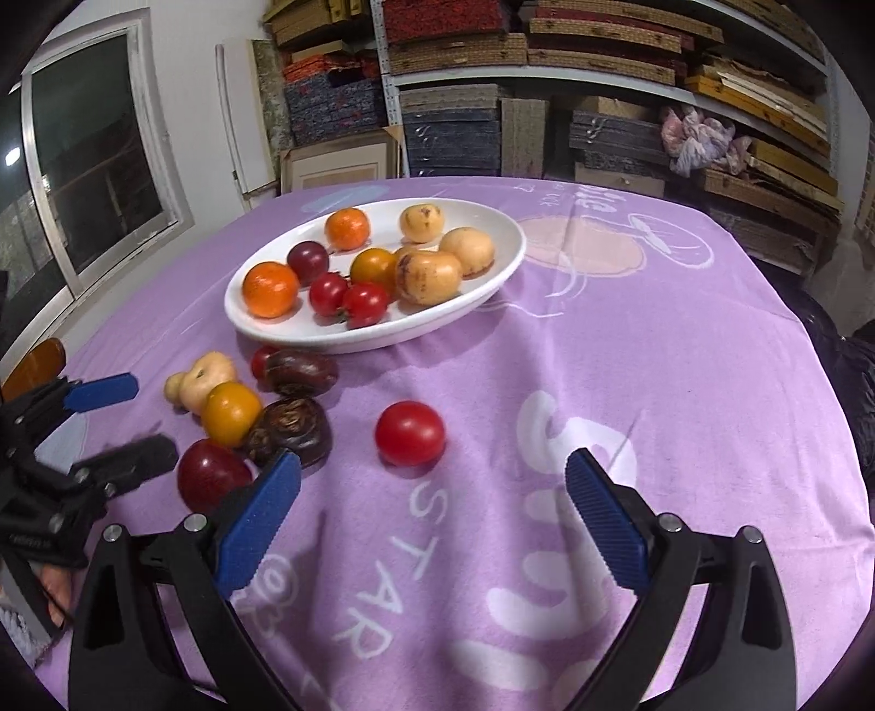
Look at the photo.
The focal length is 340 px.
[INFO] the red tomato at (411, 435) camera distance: 14 centimetres
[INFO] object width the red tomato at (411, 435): 3 centimetres
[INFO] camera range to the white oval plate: 18 centimetres
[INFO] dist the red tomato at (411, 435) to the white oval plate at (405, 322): 6 centimetres
